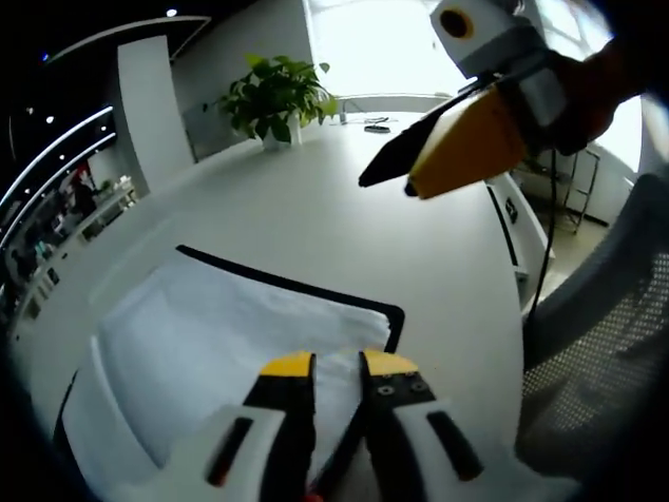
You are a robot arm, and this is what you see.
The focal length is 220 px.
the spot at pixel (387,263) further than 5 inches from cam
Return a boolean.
true
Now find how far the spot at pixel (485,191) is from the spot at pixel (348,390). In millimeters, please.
333
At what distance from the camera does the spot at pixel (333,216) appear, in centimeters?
26.8
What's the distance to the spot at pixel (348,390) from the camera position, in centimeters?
10.6
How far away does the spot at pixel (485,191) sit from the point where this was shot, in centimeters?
27.8
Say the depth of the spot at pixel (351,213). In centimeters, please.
26.8
